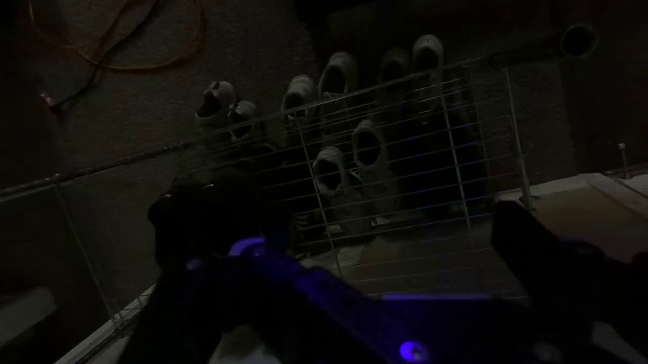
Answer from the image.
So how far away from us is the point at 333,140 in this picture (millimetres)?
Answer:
1167 millimetres
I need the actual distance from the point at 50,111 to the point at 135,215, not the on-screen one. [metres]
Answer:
0.565 metres
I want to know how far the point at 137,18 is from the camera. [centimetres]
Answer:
136.2 centimetres
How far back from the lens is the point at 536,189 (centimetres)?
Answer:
114.8 centimetres
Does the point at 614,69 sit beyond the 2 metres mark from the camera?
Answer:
No
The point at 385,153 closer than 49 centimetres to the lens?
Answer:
No
